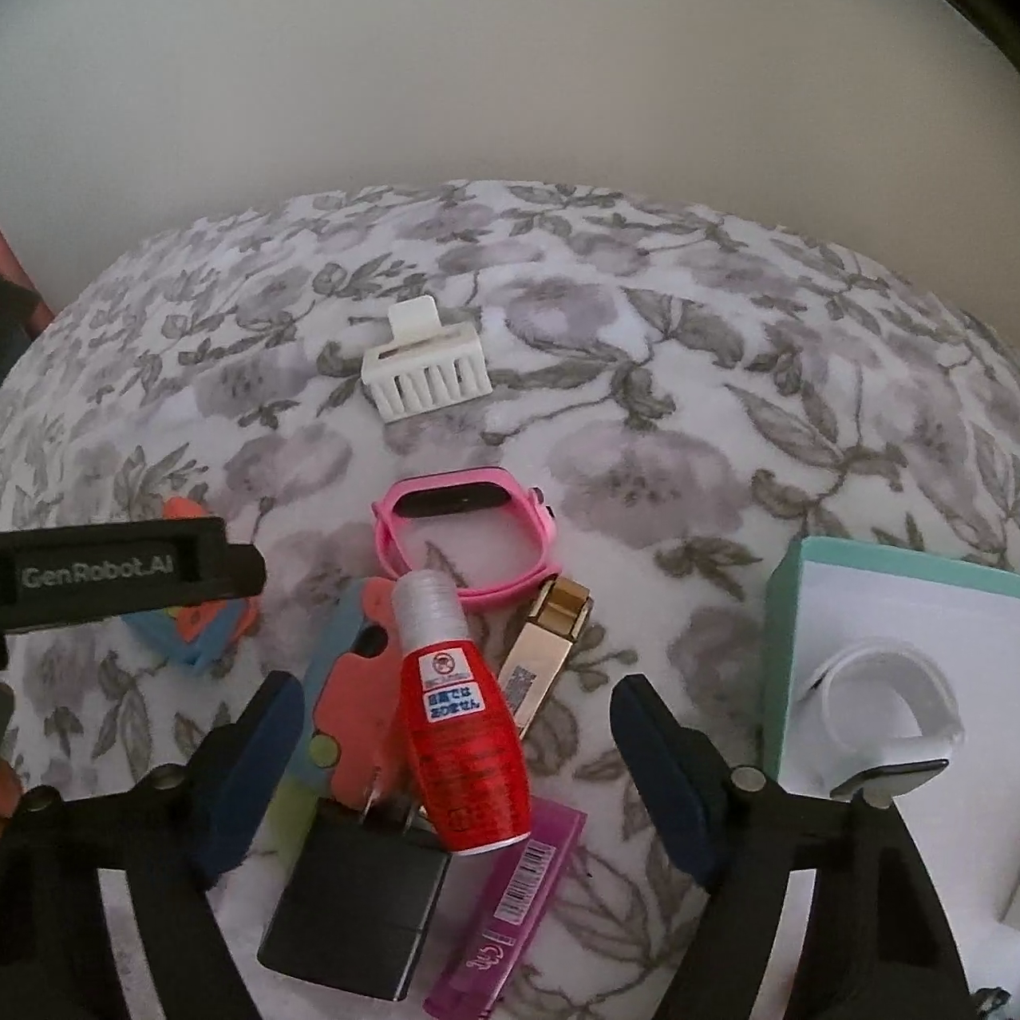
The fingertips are 0.026 m off the bed.
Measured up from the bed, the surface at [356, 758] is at 0.019 m.
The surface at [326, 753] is 0.017 m above the bed.
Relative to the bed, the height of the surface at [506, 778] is 0.036 m.
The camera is 0.155 m above the bed.
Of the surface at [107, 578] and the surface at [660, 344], the surface at [107, 578] is higher.
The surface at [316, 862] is 0.038 m above the bed.
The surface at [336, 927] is 0.034 m above the bed.
